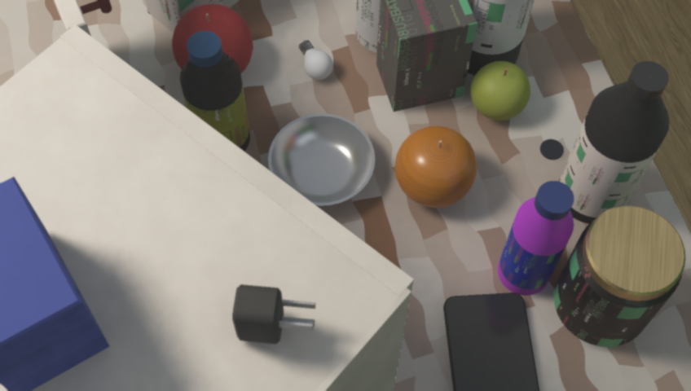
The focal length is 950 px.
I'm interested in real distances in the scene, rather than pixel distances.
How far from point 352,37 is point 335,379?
1.864 ft

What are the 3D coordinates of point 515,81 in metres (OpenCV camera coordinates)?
(0.168, -0.113, 0.936)

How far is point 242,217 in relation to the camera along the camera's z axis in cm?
57.7

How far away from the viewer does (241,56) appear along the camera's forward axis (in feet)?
3.125

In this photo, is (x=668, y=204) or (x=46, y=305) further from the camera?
(x=668, y=204)

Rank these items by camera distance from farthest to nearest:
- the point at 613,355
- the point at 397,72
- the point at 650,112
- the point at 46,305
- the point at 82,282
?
the point at 397,72
the point at 613,355
the point at 650,112
the point at 82,282
the point at 46,305

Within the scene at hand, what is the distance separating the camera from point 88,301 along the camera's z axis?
55.0cm

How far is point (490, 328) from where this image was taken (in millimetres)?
861

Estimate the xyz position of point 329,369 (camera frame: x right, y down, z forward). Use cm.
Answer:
(-0.9, 9.8, 53.2)

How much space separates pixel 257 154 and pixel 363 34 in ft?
0.567

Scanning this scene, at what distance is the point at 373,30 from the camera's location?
979 mm

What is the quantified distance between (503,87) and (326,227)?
1.363 ft

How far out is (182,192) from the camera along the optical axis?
585 mm

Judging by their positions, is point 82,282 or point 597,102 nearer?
point 82,282

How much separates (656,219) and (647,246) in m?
0.027

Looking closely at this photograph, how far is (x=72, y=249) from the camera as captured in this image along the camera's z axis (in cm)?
56.6

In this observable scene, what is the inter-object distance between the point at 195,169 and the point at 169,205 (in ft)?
0.098

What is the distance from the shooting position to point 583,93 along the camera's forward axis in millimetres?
994

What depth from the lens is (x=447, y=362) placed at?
33.62 inches

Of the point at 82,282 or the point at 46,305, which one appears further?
the point at 82,282

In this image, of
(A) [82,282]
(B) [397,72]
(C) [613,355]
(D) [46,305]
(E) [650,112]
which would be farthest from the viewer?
(B) [397,72]

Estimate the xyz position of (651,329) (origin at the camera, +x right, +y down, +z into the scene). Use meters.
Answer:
(0.281, 0.123, 0.870)

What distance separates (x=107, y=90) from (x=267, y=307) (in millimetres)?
206
